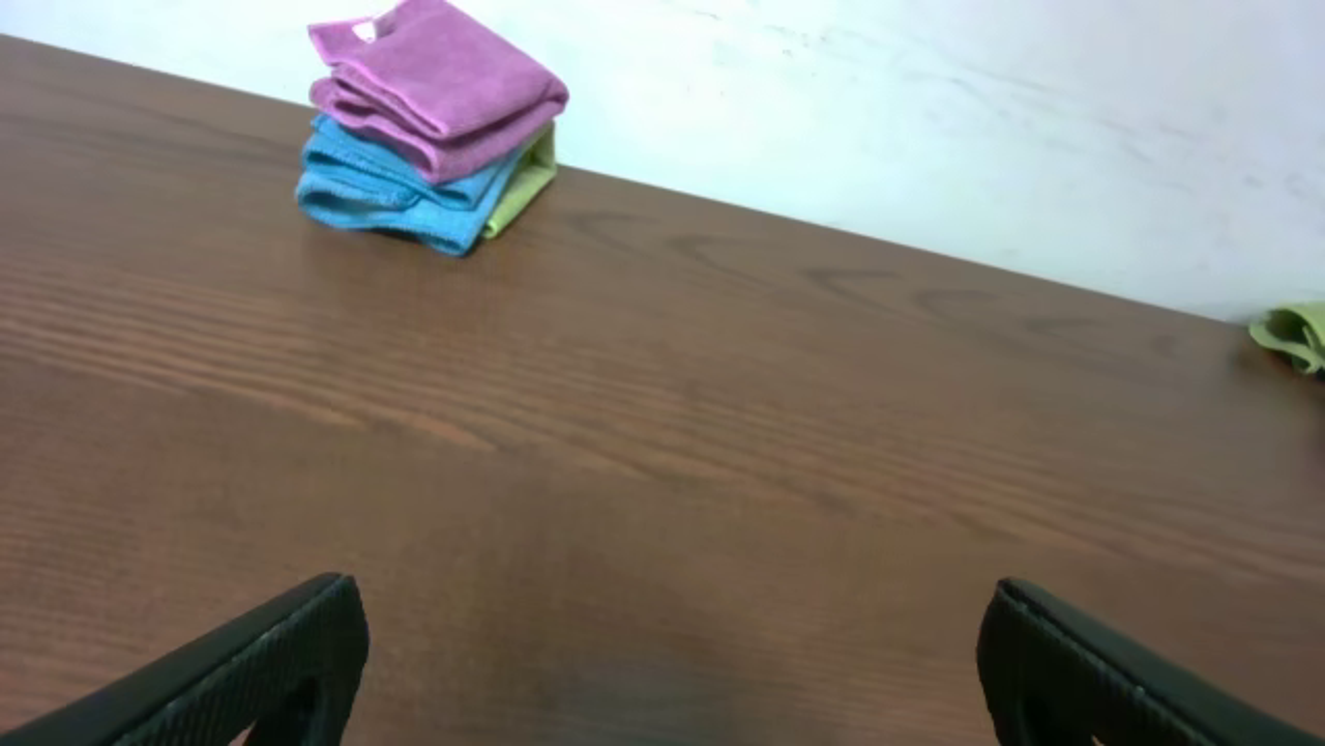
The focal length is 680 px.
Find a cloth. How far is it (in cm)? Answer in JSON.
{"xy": [361, 193], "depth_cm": 41.9}
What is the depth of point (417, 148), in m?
0.408
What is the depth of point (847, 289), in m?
0.537
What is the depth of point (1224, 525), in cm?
41.0
